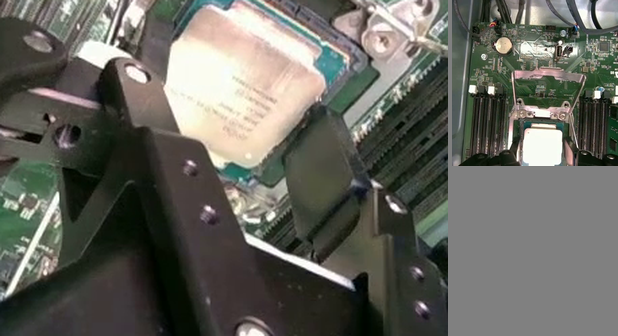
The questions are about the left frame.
Comparing how far the point at <382, 328> and the point at <358, 135> are from the camera, the nearer is the point at <382, 328>.
The direct distance between the cpu at <243, 81> and the point at <101, 58> works out to 0.043 m.
From the look of it, the cpu at <243, 81> is 0.147 m from the camera.
The distance between the lens and the point at <393, 225> is 0.112 m.
The camera is separated from the point at <112, 318> by 0.065 m.
